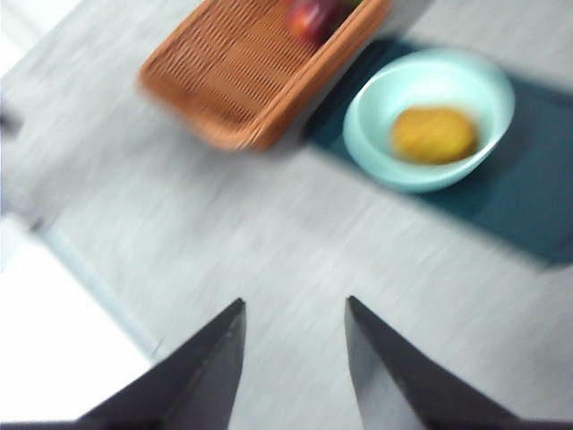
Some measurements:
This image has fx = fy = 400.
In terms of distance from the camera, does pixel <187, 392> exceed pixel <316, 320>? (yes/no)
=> No
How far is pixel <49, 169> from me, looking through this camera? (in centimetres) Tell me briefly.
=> From where the picture was taken, pixel <49, 169> is about 51.8 cm away.
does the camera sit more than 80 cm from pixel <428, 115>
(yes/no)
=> No
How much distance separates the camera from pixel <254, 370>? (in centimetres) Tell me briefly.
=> The distance between the lens and pixel <254, 370> is 33.6 cm.
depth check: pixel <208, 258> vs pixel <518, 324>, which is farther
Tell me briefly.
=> Seen from the camera, of pixel <208, 258> and pixel <518, 324> the further one is pixel <208, 258>.
